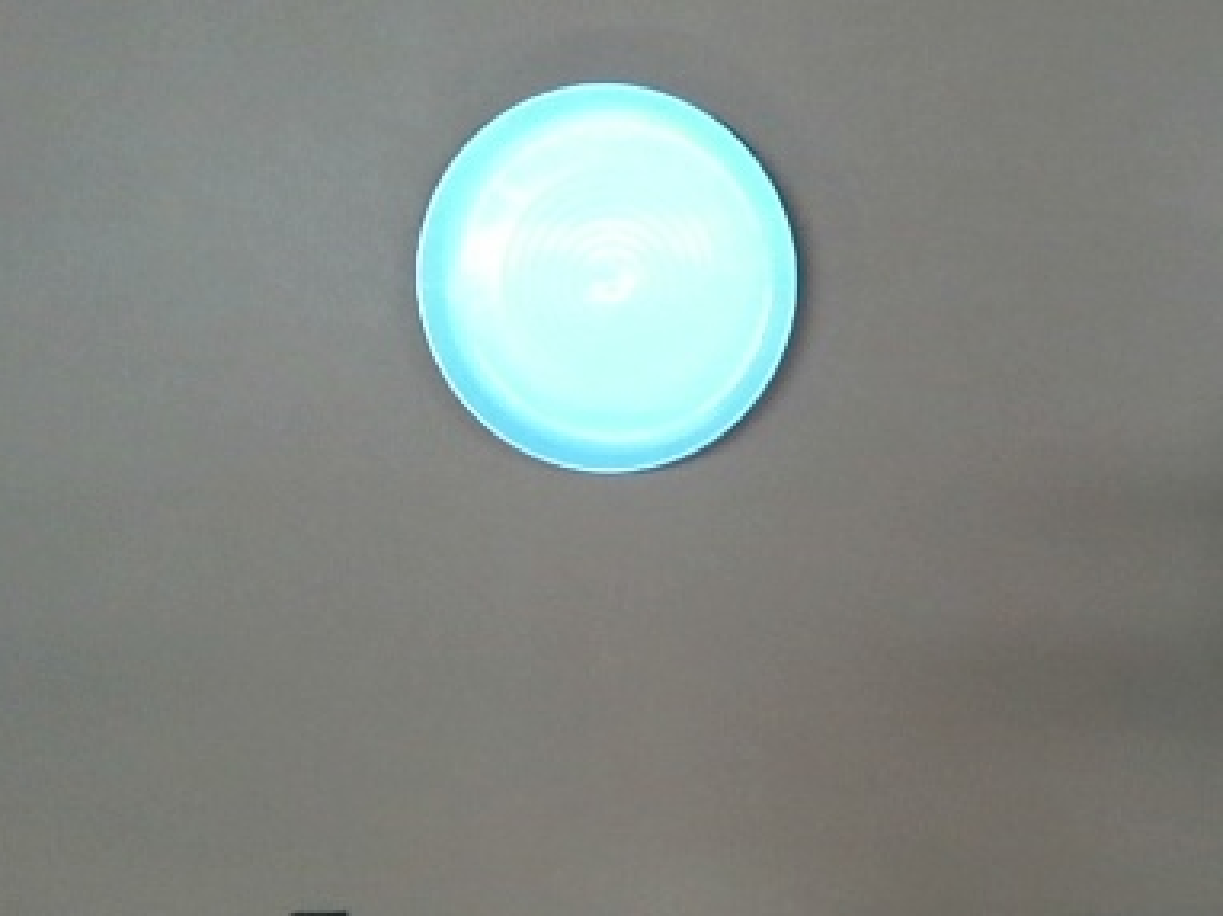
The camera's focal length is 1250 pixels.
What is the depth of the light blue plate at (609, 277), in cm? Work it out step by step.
Actual size ≈ 18.6 cm
Edge pixels: (606, 84), (606, 472)
Size in the image = 472 − 84 = 388 px
Depth = focal length × actual size ÷ size in the image = 1250 × 18.6 ÷ 388 = 59.9 cm
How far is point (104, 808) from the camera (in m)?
0.67
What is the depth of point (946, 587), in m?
0.63
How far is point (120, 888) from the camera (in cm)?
67.6
